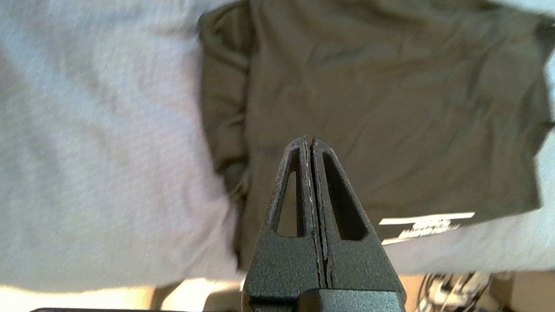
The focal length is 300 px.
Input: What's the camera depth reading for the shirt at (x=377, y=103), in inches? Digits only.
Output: 13.5
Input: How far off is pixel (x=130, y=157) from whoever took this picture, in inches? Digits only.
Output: 10.3
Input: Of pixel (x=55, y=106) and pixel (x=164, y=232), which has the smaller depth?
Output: pixel (x=55, y=106)
